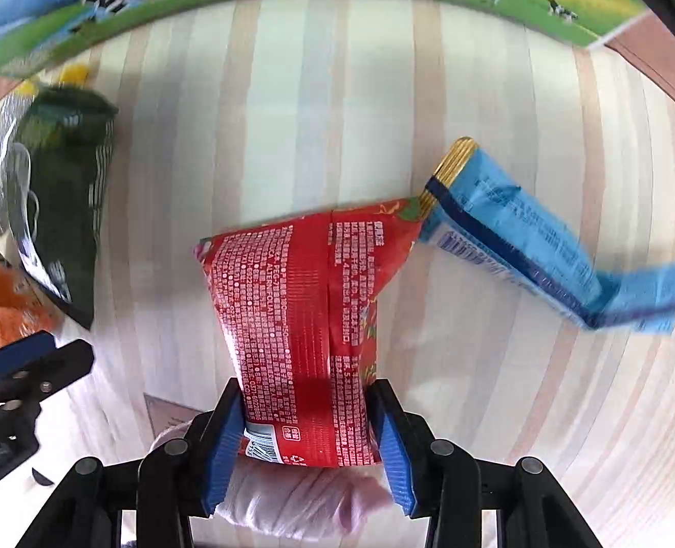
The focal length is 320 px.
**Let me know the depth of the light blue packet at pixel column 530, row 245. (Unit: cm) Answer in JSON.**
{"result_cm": 12.0}

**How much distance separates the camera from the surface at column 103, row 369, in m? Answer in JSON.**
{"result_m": 0.166}

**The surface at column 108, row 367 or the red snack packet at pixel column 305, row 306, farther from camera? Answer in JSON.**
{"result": "surface at column 108, row 367"}

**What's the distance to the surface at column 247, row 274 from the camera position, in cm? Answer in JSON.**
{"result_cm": 10.3}

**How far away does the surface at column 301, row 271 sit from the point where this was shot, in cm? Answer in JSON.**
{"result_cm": 10.1}

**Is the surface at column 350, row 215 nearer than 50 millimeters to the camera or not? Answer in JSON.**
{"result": false}

